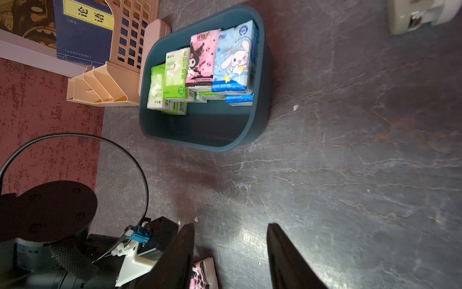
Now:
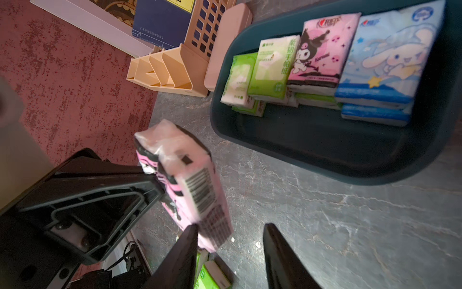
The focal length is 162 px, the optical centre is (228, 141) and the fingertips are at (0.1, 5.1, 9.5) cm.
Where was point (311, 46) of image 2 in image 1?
[195, 56]
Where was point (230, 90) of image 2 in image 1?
[151, 97]
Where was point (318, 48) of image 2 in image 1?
[200, 56]
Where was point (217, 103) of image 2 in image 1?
[144, 109]
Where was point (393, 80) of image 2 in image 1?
[235, 76]
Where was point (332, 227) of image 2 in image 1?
[237, 188]
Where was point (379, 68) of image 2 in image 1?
[228, 68]
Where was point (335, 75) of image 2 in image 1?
[210, 76]
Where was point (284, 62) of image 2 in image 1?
[181, 69]
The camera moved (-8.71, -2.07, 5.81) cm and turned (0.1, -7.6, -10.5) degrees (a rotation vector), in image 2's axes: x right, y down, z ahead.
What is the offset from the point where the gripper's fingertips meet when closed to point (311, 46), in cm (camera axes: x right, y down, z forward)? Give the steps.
Match in image 1: (195, 56)
Lens distortion: small
Without the rotation = (195, 56) rotated by (-0.1, 7.6, 10.5) degrees = (233, 55)
Parallax in x = 233 - 311 = -78 px
Pixels from centre = 233 - 228 = 5 px
Depth = (focal length * move right - pixels from centre * move ahead) / parallax = (162 * (-8.71) - 5 * 5.81) / (-78) = (-1411.02 - 29.05) / (-78) = -1440.07 / (-78) = 18.5 cm
Right of the camera ≈ 9.6 cm
Down from the camera ≈ -10.1 cm
From the fingertips = (right, down, depth) - fingertips = (9.6, -10.1, 18.5) - (0.1, 5.1, 9.5) = (9.5, -15.2, 9.0) cm
If I closed now, would that point be between the fingertips? no
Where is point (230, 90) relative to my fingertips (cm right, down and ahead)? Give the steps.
Match in image 1: (151, 97)
Lens distortion: small
Without the rotation = (151, 97) rotated by (-0.1, 7.6, 10.5) degrees = (184, 89)
Parallax in x = 184 - 230 = -46 px
Pixels from centre = 184 - 228 = -44 px
Depth = (focal length * move right - pixels from centre * move ahead) / parallax = (162 * (-8.71) - (-44) * 5.81) / (-46) = (-1411.02 - (-255.64)) / (-46) = -1155.38 / (-46) = 25.1 cm
Right of the camera ≈ 0.4 cm
Down from the camera ≈ -7.3 cm
From the fingertips = (right, down, depth) - fingertips = (0.4, -7.3, 25.1) - (0.1, 5.1, 9.5) = (0.3, -12.4, 15.6) cm
If I closed now, would that point be between the fingertips? no
